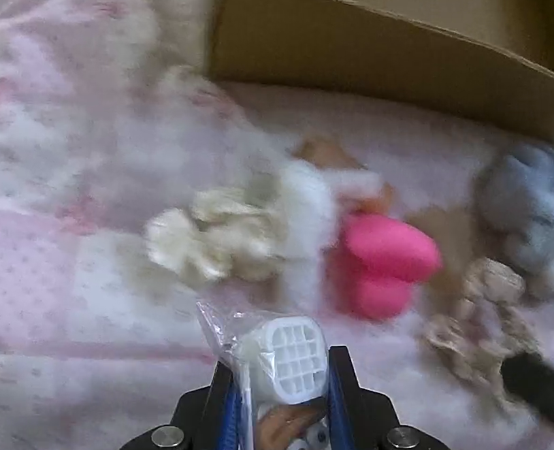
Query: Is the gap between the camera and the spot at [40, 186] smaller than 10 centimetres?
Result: No.
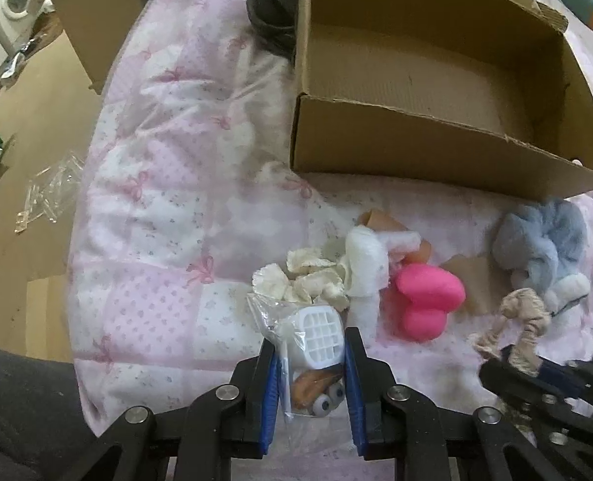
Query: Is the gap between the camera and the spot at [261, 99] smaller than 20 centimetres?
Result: No.
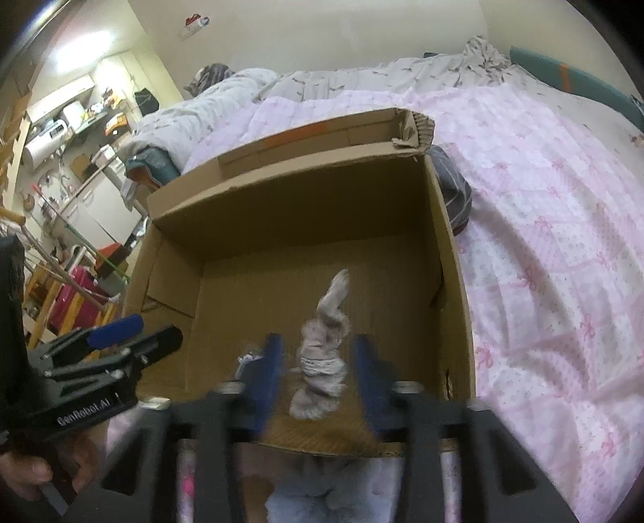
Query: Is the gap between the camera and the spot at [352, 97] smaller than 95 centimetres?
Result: Yes.
